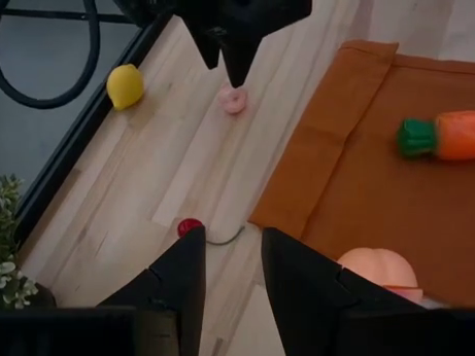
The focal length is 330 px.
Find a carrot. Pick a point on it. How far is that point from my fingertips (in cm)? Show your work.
Where the fingertips would meet: at (235, 245), depth ~ 11.0 cm
Carrot: at (468, 134), depth ~ 24.9 cm
Forward = object depth - fingertip depth = 24.9 - 11.0 = 13.9 cm
Right of the fingertips ~ 19.0 cm
Down from the fingertips ~ -6.0 cm
Straight-line distance = sqrt(forward**2 + right**2 + down**2) = sqrt(13.9**2 + 19.0**2 + (-6.0)**2) = 24.3 cm
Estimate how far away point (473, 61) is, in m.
0.313
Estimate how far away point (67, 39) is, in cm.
227.5
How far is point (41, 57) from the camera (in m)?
2.272
